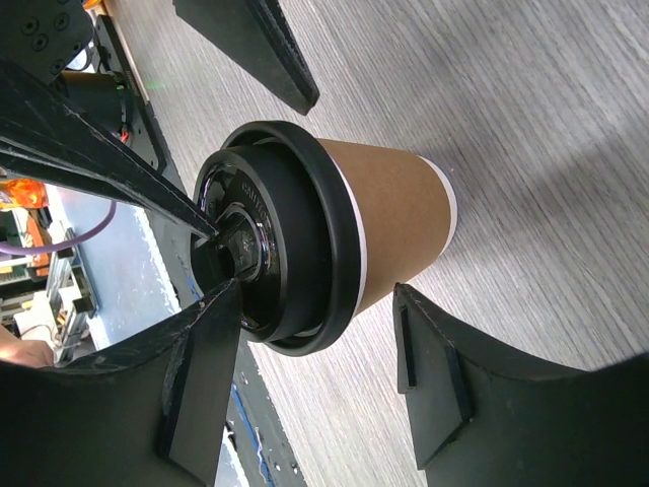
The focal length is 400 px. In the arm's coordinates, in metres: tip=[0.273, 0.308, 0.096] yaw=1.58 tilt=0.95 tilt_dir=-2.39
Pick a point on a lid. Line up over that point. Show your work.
Lid: pixel (294, 244)
Where the gripper would land: (318, 291)
Error right in the image ≈ 0.013 m (measured in the arm's xy plane; from this camera angle, the point appears left of the landing spot)
Error up in the image ≈ 0.024 m
Image right, in the arm's axes = (cos(yaw), sin(yaw)) = (cos(1.58), sin(1.58)) = (-0.009, 1.000)
Image up, in the arm's axes = (-sin(yaw), cos(yaw)) = (-1.000, -0.009)
Move = error right · image right + error up · image up = 0.013 · (-0.009, 1.000) + 0.024 · (-1.000, -0.009) = (-0.024, 0.013) m
Target = tip + move = (0.273, 0.308) + (-0.024, 0.013) = (0.249, 0.321) m
Distance to move = √((-0.024)² + 0.013²) = 0.027 m
Already lined up (within 0.02 m)? 0.027 ≥ 0.02, so no
